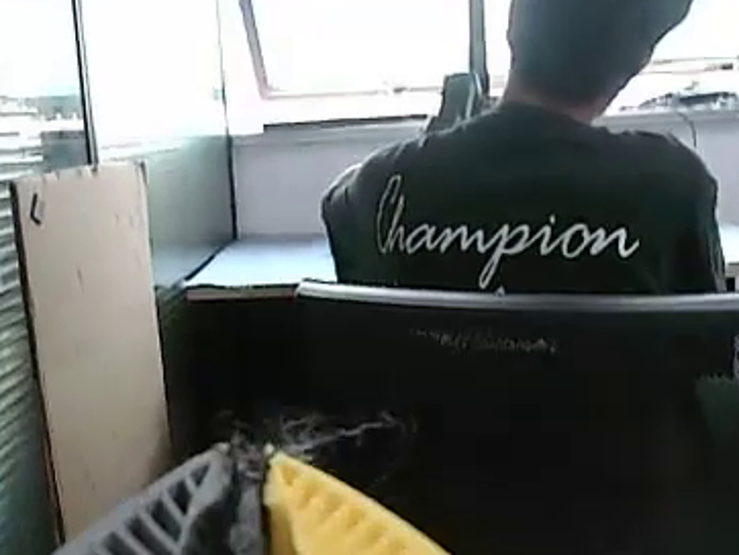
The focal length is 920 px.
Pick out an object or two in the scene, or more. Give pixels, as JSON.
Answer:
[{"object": "black mesh chair", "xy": [517, 415]}, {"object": "bright window", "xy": [376, 25]}, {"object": "brown board", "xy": [99, 333]}]

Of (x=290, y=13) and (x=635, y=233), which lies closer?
(x=635, y=233)

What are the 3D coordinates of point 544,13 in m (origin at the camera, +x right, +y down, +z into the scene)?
(0.162, -0.247, 0.874)

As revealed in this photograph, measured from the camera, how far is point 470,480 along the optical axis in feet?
2.436

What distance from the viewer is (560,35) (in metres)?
0.873

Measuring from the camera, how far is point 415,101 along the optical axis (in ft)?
6.502

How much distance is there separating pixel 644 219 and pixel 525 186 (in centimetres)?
10.8

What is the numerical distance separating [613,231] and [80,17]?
26.88 inches

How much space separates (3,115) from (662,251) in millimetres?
655

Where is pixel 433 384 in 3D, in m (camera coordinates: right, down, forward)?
(0.050, 0.083, 0.721)

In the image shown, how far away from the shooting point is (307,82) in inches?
78.67

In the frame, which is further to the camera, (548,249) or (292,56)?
(292,56)

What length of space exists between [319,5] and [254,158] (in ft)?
1.157

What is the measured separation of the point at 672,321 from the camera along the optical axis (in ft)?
2.156

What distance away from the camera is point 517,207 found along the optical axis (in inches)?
34.00

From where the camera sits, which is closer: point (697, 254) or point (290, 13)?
point (697, 254)

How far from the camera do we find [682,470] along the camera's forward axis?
2.332 feet

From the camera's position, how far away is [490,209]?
2.847 ft
